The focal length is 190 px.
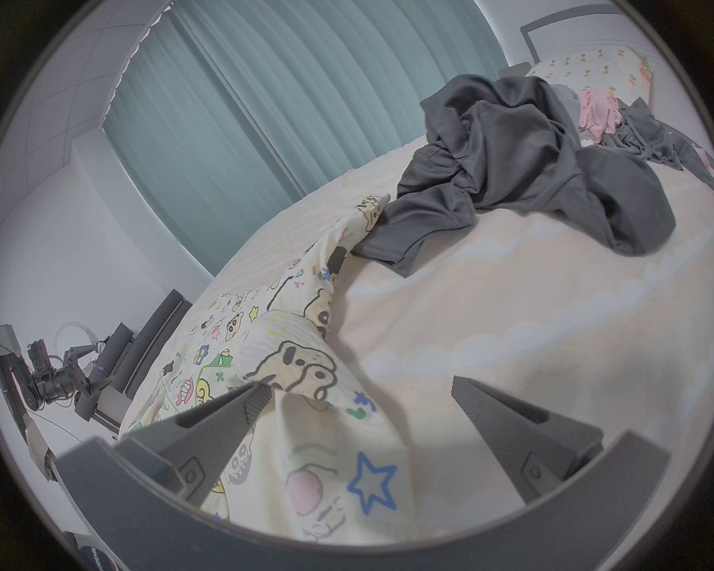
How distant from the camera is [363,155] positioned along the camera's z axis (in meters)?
1.116

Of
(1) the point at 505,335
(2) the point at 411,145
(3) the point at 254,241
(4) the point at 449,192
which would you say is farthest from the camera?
(3) the point at 254,241

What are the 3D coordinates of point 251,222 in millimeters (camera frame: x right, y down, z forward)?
(-936, -564, 1550)

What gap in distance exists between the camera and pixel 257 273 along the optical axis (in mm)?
420

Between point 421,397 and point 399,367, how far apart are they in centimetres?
2.3

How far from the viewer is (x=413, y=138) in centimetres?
100.5

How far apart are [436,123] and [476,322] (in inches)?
7.39

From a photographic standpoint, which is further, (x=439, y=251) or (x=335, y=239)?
(x=335, y=239)

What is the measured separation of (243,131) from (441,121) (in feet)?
5.139

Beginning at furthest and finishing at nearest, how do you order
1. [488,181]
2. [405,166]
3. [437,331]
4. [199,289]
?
[199,289] > [405,166] > [488,181] > [437,331]

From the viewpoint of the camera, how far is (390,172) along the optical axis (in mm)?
463

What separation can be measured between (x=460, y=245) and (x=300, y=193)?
145.5 cm

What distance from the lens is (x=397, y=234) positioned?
16.6 cm

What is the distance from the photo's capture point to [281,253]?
1.390 ft

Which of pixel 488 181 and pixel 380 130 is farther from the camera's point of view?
pixel 380 130

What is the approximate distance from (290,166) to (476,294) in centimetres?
148.3

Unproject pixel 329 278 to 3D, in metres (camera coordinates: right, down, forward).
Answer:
(-0.022, -0.006, 0.159)

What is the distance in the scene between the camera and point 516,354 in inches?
2.98

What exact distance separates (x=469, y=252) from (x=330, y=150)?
132.9cm

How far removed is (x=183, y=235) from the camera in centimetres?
168.0

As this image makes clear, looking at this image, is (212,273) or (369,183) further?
(212,273)

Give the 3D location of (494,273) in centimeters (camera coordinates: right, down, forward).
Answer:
(9.4, -0.9, 11.3)

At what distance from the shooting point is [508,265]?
0.111 metres
